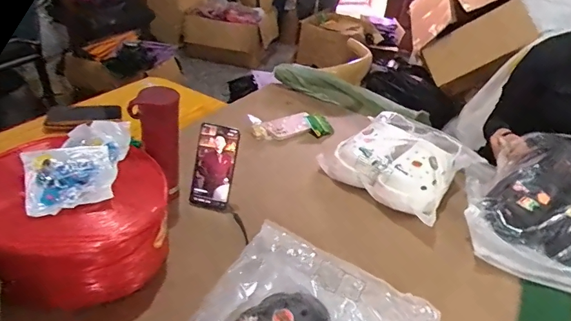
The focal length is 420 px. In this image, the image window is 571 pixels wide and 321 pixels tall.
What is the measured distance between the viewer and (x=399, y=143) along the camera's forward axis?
95.3 cm

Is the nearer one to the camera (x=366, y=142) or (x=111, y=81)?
(x=366, y=142)

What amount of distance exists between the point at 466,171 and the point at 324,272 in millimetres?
543

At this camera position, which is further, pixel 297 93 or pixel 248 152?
pixel 297 93

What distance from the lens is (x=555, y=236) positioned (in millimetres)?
786

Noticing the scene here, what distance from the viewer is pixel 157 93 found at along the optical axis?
2.251 feet

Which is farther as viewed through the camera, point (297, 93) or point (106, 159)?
point (297, 93)

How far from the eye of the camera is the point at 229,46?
2861 mm

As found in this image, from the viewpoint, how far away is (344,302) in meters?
0.646

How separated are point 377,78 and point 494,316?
6.877 feet

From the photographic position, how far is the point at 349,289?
0.668m

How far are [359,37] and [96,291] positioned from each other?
8.349 feet

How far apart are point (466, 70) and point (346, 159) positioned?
1883mm

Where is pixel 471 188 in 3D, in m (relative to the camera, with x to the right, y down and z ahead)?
(0.435, 0.065, 0.971)

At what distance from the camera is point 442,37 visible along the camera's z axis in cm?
246.6

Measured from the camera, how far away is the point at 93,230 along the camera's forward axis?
55.4 cm

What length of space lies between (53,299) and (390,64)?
99.09 inches

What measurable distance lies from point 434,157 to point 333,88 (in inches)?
22.16

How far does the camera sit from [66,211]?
0.568 meters

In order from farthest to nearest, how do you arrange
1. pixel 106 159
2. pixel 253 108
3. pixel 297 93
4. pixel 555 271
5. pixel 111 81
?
pixel 111 81
pixel 297 93
pixel 253 108
pixel 555 271
pixel 106 159

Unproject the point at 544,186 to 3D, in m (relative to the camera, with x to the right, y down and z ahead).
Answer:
(0.534, 0.053, 0.859)

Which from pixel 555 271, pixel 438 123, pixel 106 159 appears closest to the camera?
pixel 106 159

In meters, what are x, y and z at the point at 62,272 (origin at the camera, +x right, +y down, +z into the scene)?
(-0.290, 0.145, 0.542)
